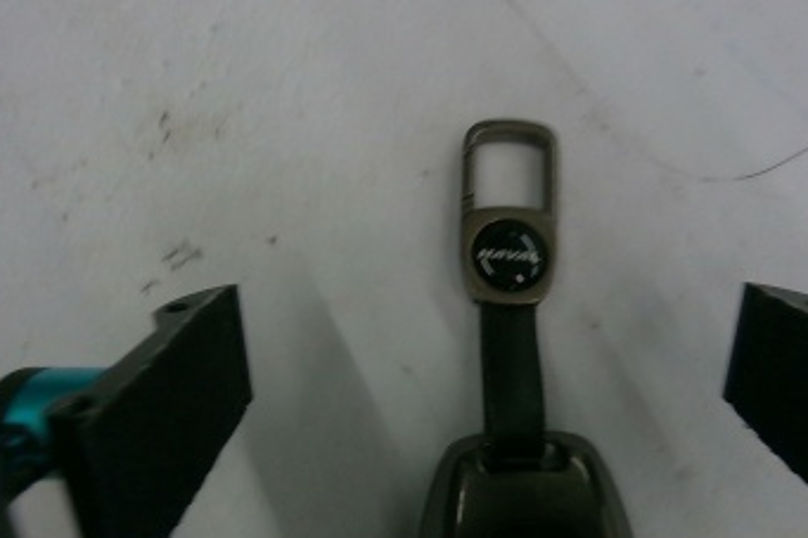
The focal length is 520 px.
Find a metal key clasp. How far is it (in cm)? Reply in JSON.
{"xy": [510, 233], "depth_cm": 10.6}
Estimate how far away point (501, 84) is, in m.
0.122
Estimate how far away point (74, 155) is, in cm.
12.1
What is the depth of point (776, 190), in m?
0.116
